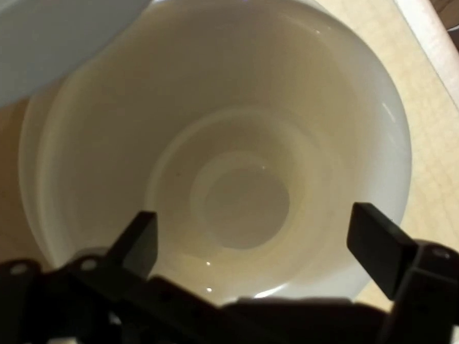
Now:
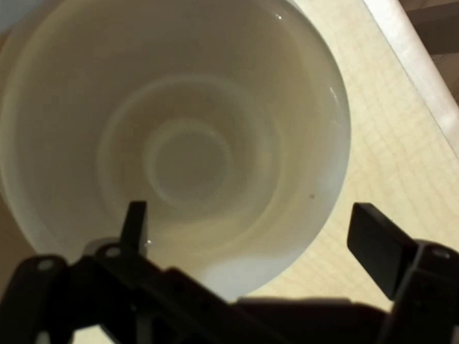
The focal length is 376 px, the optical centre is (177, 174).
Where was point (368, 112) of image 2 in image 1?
[413, 143]
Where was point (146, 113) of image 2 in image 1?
[186, 148]
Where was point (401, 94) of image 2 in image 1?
[447, 123]
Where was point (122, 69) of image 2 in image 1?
[163, 103]
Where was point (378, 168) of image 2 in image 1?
[423, 199]
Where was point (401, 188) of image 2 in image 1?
[446, 220]
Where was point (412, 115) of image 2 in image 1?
[458, 144]
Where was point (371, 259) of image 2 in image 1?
on the gripper
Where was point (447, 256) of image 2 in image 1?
on the gripper
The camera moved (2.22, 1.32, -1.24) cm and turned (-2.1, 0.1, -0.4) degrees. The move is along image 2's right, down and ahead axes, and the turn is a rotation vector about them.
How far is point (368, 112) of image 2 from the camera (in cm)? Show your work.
Match in image 1: (413, 143)
Lens distortion: small
Corrected for the turn = (413, 143) rotated by (2.1, -0.1, 0.4) degrees = (413, 131)
Disparity in x = 413 - 368 = 45 px
Pixels from centre = 413 - 177 = 236 px
Depth = (focal length * move right - pixels from centre * move ahead) / disparity = (376 * 2.22 - 236 * (-1.24)) / 45 = (834.72 - (-292.64)) / 45 = 1127.36 / 45 = 25.1 cm
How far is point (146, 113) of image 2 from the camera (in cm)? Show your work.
Match in image 1: (186, 148)
Lens distortion: small
Corrected for the turn = (186, 148) rotated by (2.1, -0.1, 0.4) degrees = (186, 134)
Disparity in x = 186 - 146 = 40 px
Pixels from centre = 186 - 177 = 9 px
Depth = (focal length * move right - pixels from centre * move ahead) / disparity = (376 * 2.22 - 9 * (-1.24)) / 40 = (834.72 - (-11.16)) / 40 = 845.88 / 40 = 21.1 cm
